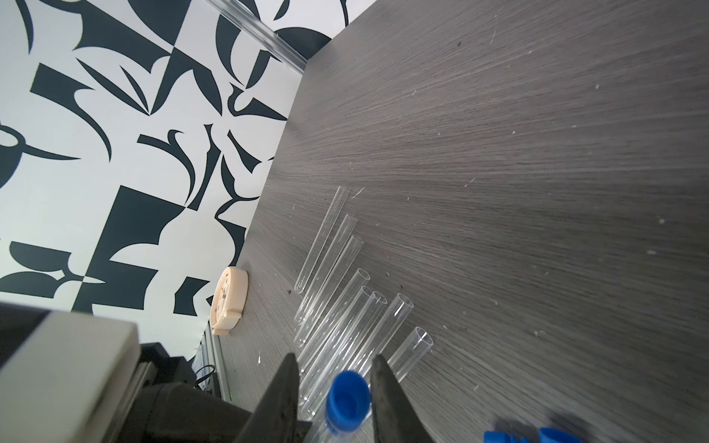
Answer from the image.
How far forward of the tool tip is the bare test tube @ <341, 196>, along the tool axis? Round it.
Approximately 11 in.
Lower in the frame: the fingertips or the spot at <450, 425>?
The spot at <450, 425>.
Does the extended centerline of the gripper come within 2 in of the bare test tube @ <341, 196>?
Yes.
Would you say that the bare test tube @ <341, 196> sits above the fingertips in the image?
Yes.
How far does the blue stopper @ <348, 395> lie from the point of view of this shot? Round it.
Approximately 3 in.
